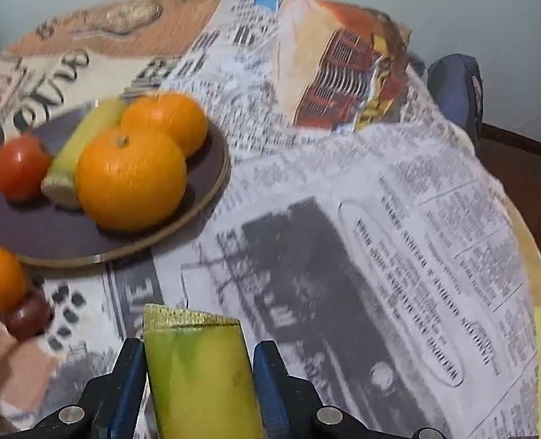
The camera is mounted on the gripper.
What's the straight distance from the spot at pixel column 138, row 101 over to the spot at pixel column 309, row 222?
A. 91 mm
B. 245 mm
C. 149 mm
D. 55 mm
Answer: C
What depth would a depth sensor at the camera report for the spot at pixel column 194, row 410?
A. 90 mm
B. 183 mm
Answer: A
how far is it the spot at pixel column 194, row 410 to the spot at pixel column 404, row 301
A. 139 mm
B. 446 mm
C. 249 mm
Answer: A
